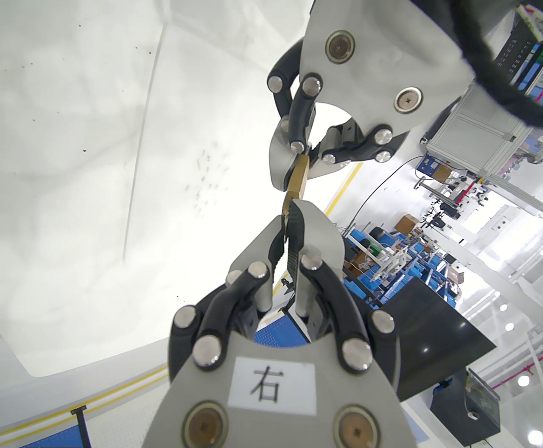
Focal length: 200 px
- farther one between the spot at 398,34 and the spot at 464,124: spot at 464,124
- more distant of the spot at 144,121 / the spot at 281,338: spot at 281,338
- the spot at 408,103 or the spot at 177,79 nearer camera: spot at 408,103
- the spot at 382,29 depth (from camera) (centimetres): 7.4
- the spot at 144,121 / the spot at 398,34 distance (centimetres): 21.6
